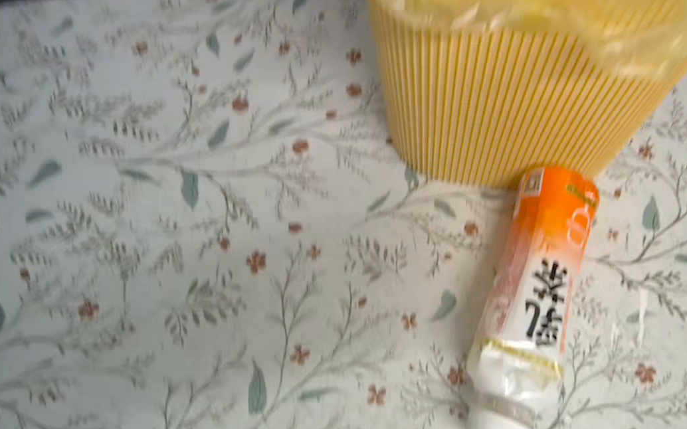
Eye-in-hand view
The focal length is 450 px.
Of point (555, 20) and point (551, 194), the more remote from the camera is point (551, 194).
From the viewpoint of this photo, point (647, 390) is 28.4 cm away.
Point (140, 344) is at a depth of 35.3 cm.
